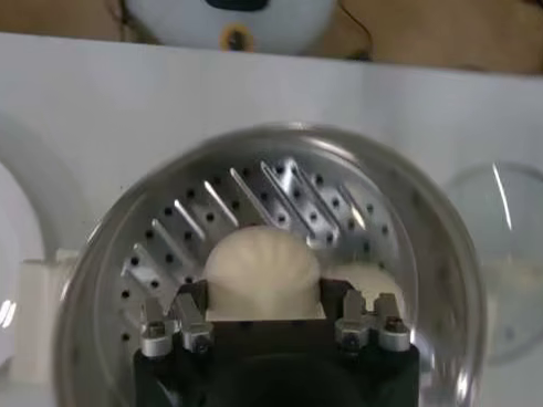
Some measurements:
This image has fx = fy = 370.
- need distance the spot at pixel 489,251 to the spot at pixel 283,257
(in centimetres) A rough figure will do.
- 44 centimetres
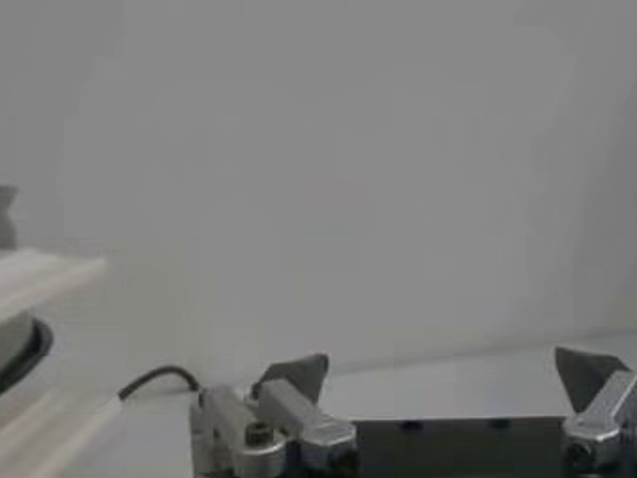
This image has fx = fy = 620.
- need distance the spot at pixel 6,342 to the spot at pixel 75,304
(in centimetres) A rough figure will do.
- 34 centimetres
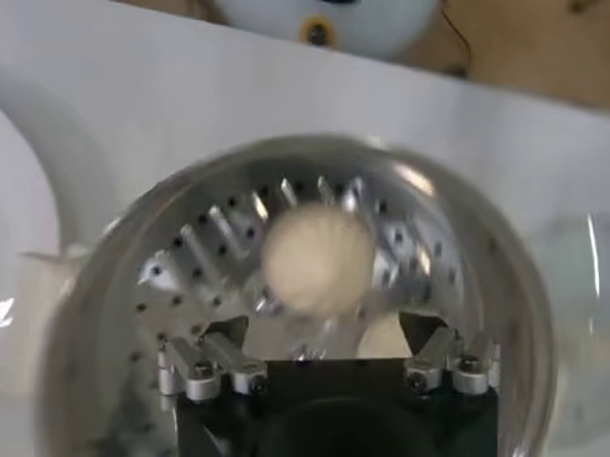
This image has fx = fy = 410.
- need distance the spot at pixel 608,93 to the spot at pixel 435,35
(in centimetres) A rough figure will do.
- 56 centimetres
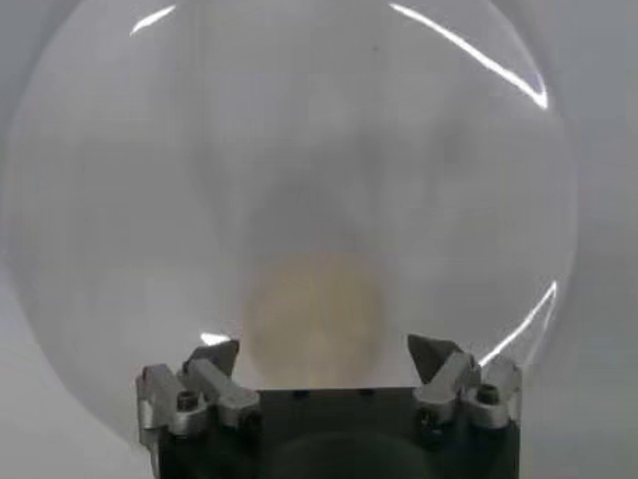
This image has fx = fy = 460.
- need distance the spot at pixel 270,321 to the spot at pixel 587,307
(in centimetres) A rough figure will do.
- 20 centimetres
